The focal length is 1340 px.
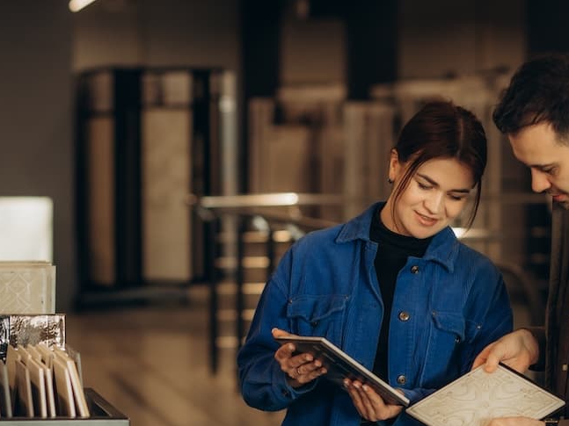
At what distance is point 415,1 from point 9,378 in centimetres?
2033

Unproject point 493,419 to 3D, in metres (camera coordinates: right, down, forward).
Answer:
(0.35, 0.35, 2.23)

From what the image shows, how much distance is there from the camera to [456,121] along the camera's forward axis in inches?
93.1

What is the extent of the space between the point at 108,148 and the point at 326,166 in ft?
13.7

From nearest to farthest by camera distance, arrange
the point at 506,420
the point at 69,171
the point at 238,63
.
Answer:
the point at 506,420, the point at 69,171, the point at 238,63

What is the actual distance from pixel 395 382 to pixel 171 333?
29.8 ft

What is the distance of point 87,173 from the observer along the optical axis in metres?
13.6

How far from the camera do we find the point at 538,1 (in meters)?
10.9

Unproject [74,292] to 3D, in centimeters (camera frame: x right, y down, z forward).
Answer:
(-192, 73, 1235)

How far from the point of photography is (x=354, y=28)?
16284mm

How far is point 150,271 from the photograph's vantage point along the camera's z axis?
532 inches

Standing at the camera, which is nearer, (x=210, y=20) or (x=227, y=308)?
(x=227, y=308)

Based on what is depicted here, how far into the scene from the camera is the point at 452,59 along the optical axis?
21734mm

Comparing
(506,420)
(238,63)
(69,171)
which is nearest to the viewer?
(506,420)

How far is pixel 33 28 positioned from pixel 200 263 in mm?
3175

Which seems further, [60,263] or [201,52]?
[201,52]

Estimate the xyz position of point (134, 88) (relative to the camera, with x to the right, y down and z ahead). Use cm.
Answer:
(-149, -124, 1338)

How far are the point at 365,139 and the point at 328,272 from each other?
1132cm

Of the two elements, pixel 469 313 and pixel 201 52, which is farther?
pixel 201 52

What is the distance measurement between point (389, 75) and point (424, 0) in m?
5.93

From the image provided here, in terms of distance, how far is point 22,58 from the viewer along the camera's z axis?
38.6 feet

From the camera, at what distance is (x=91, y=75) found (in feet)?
44.4

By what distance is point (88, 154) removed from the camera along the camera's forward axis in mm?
13521
